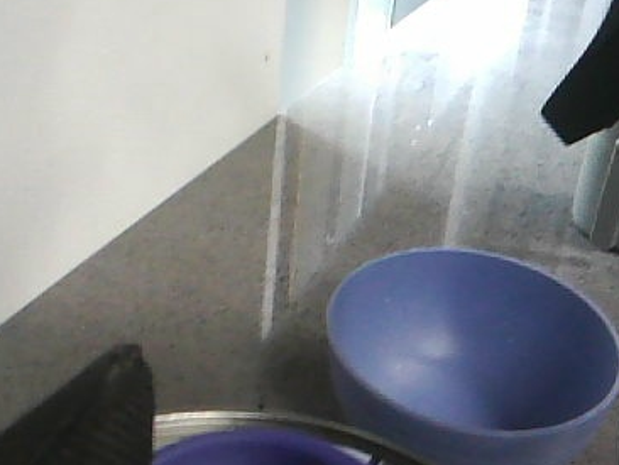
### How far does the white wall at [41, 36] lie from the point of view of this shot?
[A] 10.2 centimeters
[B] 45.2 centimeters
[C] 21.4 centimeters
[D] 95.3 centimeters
B

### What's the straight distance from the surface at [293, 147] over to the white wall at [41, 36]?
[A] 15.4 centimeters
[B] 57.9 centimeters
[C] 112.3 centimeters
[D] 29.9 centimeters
D

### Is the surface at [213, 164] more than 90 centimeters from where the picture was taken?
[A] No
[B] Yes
A

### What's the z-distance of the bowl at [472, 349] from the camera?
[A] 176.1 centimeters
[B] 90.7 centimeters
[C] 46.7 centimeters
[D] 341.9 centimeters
C

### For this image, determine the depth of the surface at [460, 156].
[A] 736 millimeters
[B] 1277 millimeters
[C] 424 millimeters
A

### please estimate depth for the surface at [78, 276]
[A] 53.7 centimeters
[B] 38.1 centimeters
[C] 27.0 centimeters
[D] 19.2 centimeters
A

